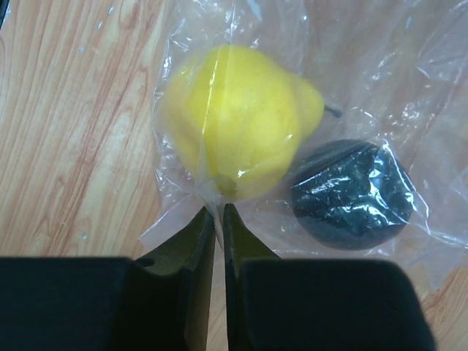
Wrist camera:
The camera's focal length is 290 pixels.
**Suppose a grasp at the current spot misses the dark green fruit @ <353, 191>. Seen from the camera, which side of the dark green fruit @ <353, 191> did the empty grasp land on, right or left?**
left

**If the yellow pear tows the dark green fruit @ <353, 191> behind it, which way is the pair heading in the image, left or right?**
left

